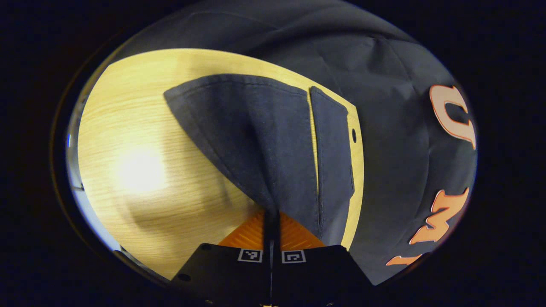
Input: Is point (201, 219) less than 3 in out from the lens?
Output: no
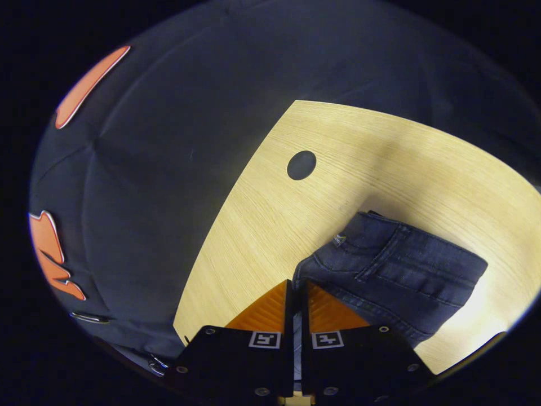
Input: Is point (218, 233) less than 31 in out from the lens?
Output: yes
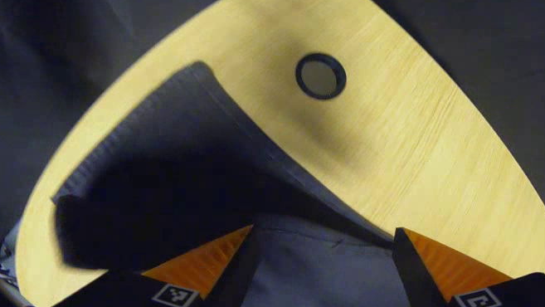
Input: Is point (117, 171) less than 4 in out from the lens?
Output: no
